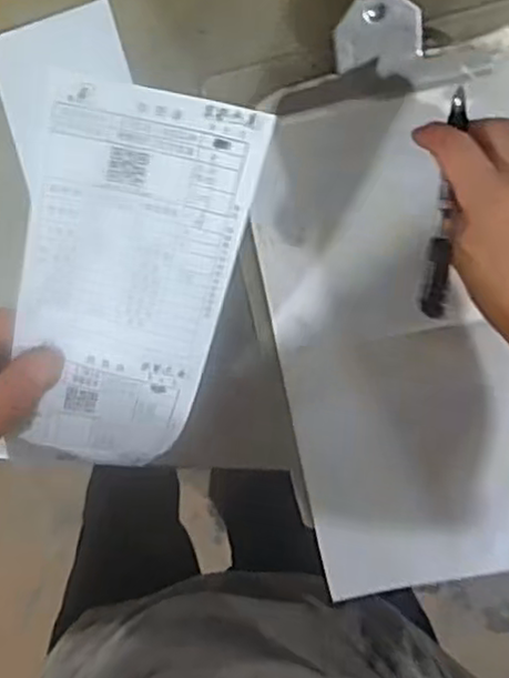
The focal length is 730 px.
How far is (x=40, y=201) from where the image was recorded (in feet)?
1.00

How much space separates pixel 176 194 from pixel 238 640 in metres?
0.36

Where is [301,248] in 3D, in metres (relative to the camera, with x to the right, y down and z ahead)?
(0.029, -0.063, 0.508)

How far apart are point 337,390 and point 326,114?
0.608 ft

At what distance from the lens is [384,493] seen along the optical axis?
52.4 centimetres

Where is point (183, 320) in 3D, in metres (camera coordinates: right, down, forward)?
(-0.034, -0.010, 0.341)

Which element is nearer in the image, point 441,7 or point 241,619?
point 441,7

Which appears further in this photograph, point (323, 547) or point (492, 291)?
point (323, 547)

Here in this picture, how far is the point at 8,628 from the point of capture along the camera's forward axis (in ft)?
4.20

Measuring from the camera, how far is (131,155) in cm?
30.0

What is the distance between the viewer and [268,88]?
1.605 ft

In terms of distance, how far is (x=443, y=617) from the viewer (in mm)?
1301

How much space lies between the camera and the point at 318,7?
1.603ft

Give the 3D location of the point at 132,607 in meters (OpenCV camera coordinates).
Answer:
(-0.107, 0.225, 0.636)

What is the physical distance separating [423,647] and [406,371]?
0.743ft

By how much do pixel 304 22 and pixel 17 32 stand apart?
0.20 metres

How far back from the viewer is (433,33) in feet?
1.61

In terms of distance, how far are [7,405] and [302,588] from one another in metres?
0.38

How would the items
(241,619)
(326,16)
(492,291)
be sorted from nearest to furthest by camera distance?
(492,291)
(326,16)
(241,619)

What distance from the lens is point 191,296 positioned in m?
0.33

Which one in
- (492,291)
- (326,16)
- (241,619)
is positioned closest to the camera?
(492,291)

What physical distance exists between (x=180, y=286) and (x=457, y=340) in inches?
9.98
